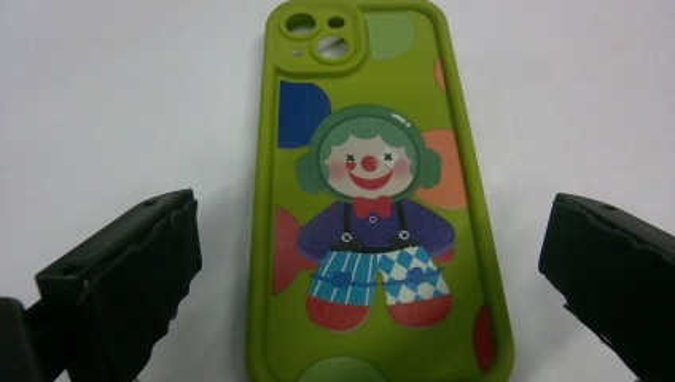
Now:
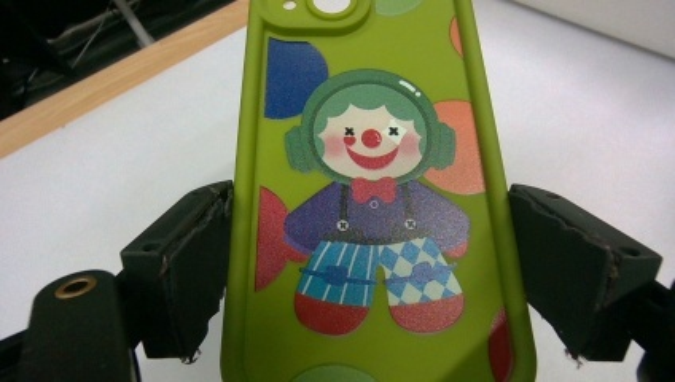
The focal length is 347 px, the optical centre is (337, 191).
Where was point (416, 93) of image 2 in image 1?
moved
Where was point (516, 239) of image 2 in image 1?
moved
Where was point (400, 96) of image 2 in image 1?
moved
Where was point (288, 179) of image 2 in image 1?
moved
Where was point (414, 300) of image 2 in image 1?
moved
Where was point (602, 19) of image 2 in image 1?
out of view
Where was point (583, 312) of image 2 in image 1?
on the gripper
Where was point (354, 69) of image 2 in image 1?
moved
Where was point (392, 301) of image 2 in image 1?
moved
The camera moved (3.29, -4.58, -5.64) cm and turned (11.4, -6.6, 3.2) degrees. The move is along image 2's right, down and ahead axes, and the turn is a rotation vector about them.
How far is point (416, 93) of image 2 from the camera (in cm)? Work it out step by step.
Same point in image 1: it moved, so can't triangulate
Estimated depth ≈ 9.6 cm
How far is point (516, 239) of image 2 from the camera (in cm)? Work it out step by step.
Same point in image 1: it moved, so can't triangulate
Estimated depth ≈ 8.4 cm
